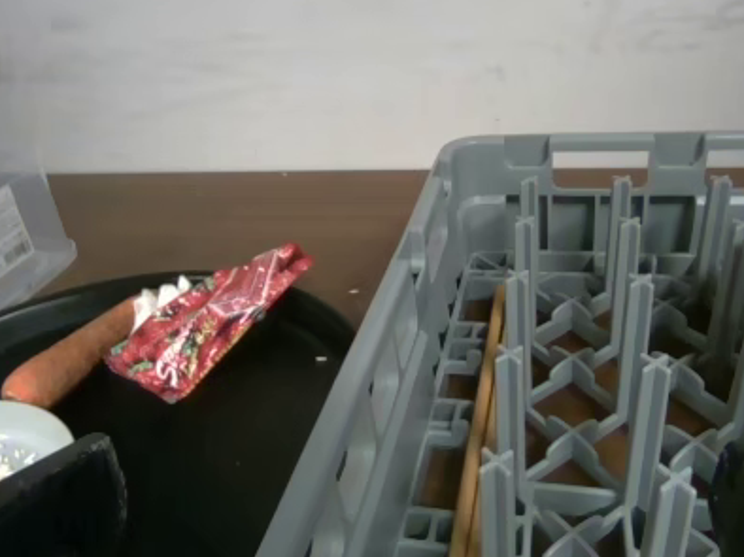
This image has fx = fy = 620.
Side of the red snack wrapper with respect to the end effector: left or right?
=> Left.
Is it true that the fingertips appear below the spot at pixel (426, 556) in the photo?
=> No.
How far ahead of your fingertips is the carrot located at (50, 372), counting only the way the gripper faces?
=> 22.4 cm.
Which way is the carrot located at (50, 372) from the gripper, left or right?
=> Left.
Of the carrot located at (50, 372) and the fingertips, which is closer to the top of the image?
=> The carrot located at (50, 372).
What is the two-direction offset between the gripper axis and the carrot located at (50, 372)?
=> Left: 21.5 cm; down: 14.8 cm.
